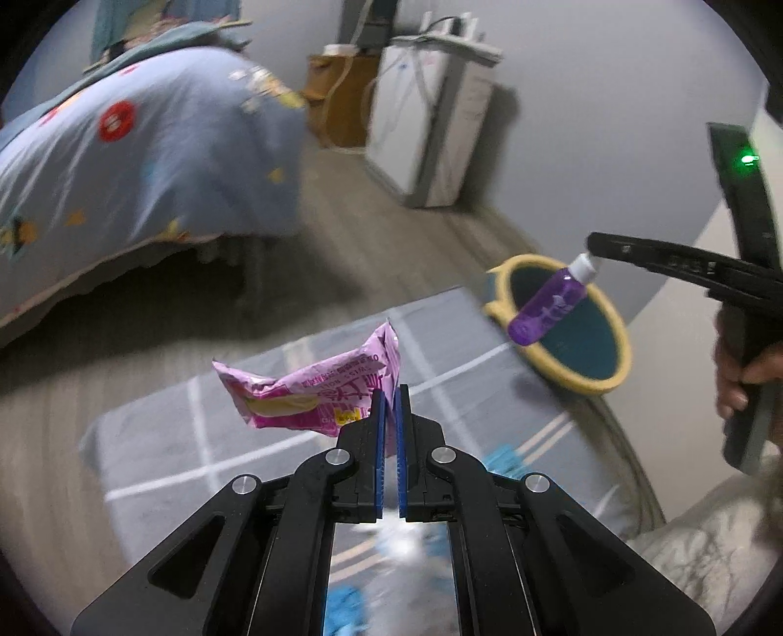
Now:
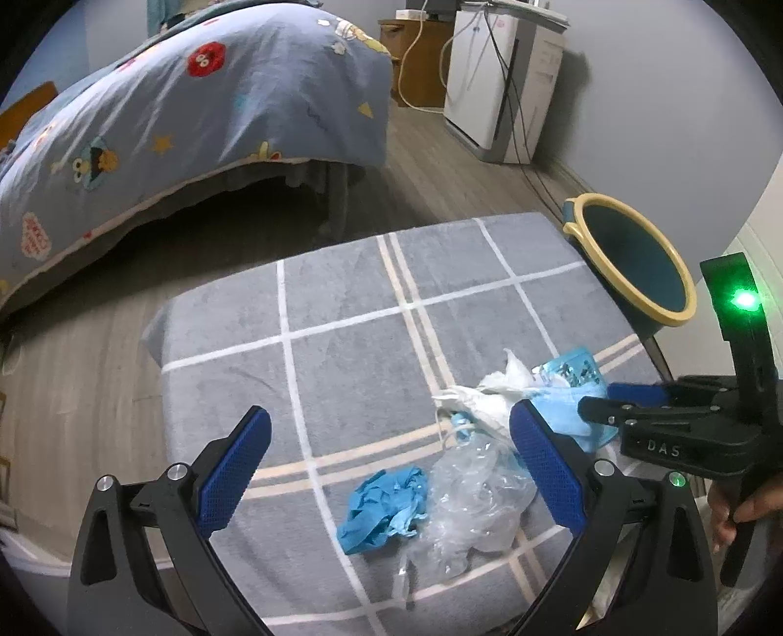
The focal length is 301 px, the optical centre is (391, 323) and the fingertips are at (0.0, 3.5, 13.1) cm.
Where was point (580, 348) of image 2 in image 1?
[504, 444]
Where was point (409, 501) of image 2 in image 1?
[350, 617]
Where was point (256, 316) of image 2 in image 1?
[179, 445]
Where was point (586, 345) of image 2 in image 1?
[510, 438]
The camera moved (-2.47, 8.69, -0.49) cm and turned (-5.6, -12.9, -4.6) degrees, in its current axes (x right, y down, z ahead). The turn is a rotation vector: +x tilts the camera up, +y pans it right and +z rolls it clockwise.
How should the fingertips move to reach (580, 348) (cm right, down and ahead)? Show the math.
Same point in image 1: (504, 444)
Lens distortion: too large to triangulate
Depth ≈ 26.5 cm
Right of the camera ≈ 19.4 cm
Down from the camera ≈ 2.6 cm
Offset = (right, down, depth) − fingertips = (19.4, 2.6, 26.5) − (0.0, 3.5, 13.1) = (19.4, -0.9, 13.4) cm
If I closed now, would that point be between the fingertips? no
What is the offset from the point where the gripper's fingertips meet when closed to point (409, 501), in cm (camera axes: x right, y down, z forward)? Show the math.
Same point in image 1: (350, 617)
Lens distortion: too large to triangulate
Depth ≈ 17.0 cm
Right of the camera ≈ 1.2 cm
Down from the camera ≈ 11.6 cm
Offset = (right, down, depth) − fingertips = (1.2, 11.6, 17.0) − (0.0, 3.5, 13.1) = (1.2, 8.1, 3.9) cm
If I closed now, would that point be between the fingertips? no
